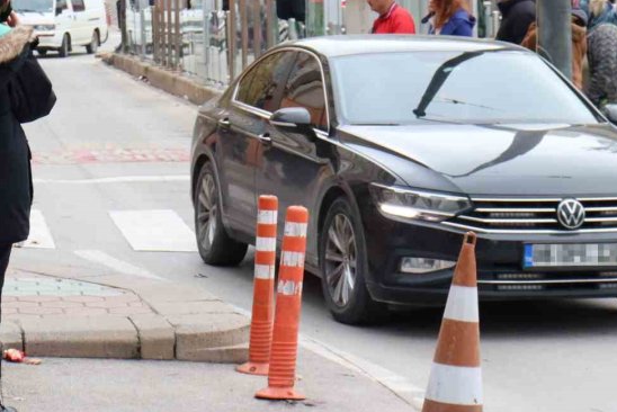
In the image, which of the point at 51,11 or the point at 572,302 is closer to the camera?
the point at 572,302

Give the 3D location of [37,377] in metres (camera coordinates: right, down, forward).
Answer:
(-1.13, 0.71, 7.46)

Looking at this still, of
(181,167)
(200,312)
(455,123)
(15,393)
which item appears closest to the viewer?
(15,393)

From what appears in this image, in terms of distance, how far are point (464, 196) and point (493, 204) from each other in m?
0.15

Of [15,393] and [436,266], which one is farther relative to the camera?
[436,266]

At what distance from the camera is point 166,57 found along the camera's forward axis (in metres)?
36.0

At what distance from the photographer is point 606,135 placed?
9876 millimetres

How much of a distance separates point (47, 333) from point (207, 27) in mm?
22175

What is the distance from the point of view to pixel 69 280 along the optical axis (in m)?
9.81

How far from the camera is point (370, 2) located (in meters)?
15.3

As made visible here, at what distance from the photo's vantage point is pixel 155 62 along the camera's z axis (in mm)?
37756

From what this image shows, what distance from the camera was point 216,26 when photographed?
2904 centimetres

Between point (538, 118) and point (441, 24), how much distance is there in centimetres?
467

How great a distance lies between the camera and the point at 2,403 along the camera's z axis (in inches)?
269

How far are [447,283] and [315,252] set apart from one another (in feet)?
3.75

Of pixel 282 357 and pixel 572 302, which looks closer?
pixel 282 357

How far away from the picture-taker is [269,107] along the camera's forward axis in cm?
1113

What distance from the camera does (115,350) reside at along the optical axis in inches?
312

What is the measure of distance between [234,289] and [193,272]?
778mm

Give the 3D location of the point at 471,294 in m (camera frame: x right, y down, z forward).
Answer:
(0.56, 0.30, 6.19)

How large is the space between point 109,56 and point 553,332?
36572mm

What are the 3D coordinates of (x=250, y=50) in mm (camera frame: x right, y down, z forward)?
(-822, -2213, 25435)

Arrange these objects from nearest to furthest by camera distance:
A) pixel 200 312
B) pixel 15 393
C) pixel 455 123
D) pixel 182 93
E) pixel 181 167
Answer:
pixel 15 393
pixel 200 312
pixel 455 123
pixel 181 167
pixel 182 93
